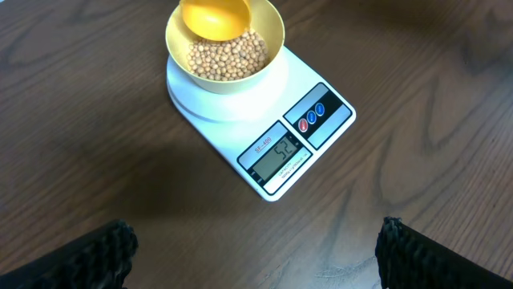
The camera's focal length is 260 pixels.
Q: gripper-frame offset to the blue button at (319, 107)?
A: Right 7.1cm / down 2.3cm / forward 22.2cm.
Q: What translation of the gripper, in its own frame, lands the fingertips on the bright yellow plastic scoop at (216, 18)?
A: Left 4.2cm / up 7.1cm / forward 22.4cm.
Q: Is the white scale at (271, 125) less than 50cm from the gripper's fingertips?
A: Yes.
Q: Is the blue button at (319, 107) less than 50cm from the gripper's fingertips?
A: Yes.
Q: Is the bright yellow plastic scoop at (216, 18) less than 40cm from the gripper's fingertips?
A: Yes.
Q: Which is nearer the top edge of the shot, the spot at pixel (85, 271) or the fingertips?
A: The fingertips.
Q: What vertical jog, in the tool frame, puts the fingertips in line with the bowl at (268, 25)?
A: Up 6.5cm.
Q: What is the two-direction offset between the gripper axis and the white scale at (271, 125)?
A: Right 1.5cm / down 3.7cm.
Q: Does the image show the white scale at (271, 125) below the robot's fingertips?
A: No.
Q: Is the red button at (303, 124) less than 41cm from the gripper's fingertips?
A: Yes.
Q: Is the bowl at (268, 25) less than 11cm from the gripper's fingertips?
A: No.
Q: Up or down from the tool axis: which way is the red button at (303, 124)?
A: Down.
